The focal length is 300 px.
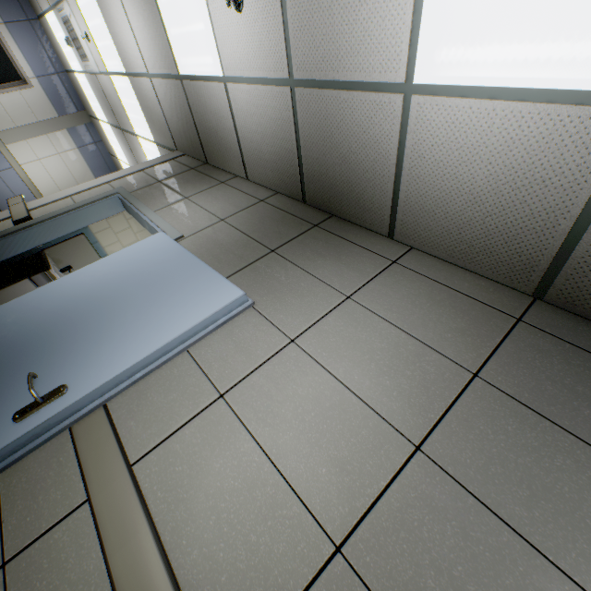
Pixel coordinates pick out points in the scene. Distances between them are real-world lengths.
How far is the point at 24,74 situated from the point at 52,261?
6755 mm

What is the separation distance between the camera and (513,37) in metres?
1.23

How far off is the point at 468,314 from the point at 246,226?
1.95 metres

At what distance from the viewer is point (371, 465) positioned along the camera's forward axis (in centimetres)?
122

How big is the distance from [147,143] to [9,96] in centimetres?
480

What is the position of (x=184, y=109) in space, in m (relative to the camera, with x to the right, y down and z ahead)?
(-1.43, -2.39, 3.79)

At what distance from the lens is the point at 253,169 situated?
3.29 m

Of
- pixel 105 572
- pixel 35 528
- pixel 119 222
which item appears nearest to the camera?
pixel 105 572

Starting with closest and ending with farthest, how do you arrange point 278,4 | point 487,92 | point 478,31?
point 478,31, point 487,92, point 278,4

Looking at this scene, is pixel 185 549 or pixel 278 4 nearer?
pixel 185 549

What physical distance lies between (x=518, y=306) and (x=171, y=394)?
201 cm

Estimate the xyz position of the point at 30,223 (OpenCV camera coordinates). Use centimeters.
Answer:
(-301, -82, 335)

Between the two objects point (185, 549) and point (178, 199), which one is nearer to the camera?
point (185, 549)

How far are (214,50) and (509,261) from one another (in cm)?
303

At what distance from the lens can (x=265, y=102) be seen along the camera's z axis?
257 cm

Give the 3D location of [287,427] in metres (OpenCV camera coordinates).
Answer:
(-0.04, 0.61, 1.37)

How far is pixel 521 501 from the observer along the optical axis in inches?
42.4

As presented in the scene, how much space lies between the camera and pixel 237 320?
190cm

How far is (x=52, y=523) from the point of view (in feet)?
3.96

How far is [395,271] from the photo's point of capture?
2061 millimetres

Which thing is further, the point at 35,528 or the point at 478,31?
the point at 478,31

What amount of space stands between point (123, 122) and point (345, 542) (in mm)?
7745

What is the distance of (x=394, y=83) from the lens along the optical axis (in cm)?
170
